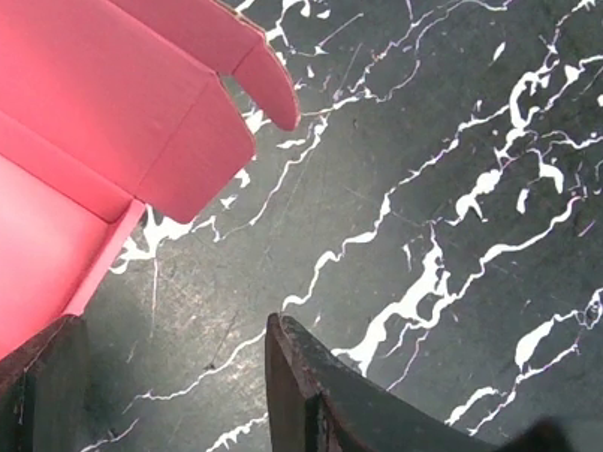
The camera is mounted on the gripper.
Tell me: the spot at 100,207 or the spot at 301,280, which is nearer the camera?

the spot at 100,207

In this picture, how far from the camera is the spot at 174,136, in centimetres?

about 18.9 cm

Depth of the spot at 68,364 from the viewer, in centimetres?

about 12.0 cm

